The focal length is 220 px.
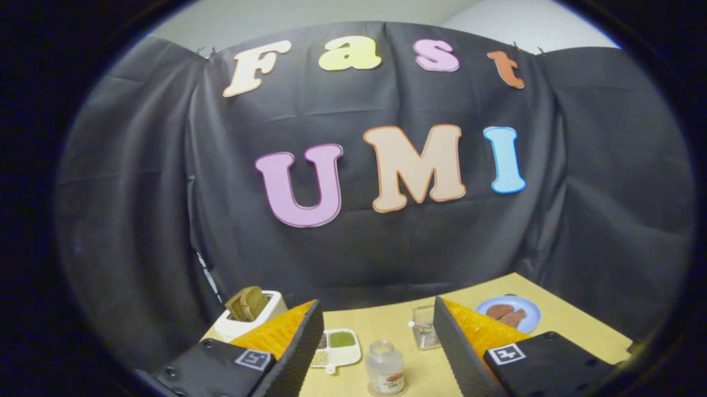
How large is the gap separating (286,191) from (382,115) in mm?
429

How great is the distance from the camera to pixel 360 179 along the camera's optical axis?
0.696 meters

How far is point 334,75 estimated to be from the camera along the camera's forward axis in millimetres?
692

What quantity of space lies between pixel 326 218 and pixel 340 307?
0.389 metres

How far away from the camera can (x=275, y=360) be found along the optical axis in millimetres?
63

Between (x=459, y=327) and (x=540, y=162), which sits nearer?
(x=459, y=327)

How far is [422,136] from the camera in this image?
688mm

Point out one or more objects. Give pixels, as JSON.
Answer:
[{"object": "round clear coaster", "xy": [386, 396]}, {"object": "wooden table", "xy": [576, 333]}]

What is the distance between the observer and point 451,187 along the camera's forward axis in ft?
2.262

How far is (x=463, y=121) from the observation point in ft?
2.259

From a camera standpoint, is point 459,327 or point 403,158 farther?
point 403,158

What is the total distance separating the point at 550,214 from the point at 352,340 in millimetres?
992

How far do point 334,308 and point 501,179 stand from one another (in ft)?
2.785

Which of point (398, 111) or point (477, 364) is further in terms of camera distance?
point (398, 111)

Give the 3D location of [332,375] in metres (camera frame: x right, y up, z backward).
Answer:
(-0.065, -0.429, -0.317)

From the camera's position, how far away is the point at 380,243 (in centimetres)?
70.3

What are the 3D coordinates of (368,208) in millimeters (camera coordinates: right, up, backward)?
(47, -38, -699)

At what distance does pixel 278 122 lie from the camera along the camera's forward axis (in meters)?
0.701
